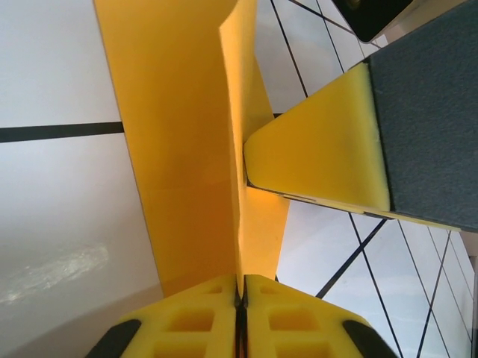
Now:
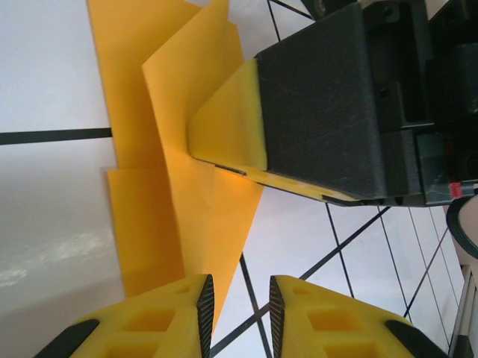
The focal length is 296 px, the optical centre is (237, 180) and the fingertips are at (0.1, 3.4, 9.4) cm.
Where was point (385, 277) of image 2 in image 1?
[406, 274]
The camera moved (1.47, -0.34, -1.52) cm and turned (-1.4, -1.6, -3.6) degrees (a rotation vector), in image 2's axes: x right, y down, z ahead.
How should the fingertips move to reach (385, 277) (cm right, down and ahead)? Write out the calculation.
Same point in image 1: (406, 274)
Lens distortion: small
With the camera's turn undone = (406, 274) rotated by (1.4, 1.6, 3.6) degrees = (410, 278)
Disparity in x = 410 − 385 = 25 px
Pixels from centre = 410 − 237 = 173 px
Depth = (focal length × move right − pixels from centre × move ahead) ÷ disparity = (296 × 1.47 − 173 × (-1.52)) ÷ 25 = (435.12 − (-262.96)) ÷ 25 = 698.08 ÷ 25 = 27.9 cm
Right of the camera = (x − centre x) × depth ÷ focal length = (385 − 237) × 27.9 ÷ 296 = 13.9 cm
Down from the camera = (y − centre y) × depth ÷ focal length = (277 − 180) × 27.9 ÷ 296 = 9.1 cm
Offset = (right, down, depth) − fingertips = (13.9, 9.1, 27.9) − (0.1, 3.4, 9.4) = (13.8, 5.7, 18.5) cm
Between the fingers? no
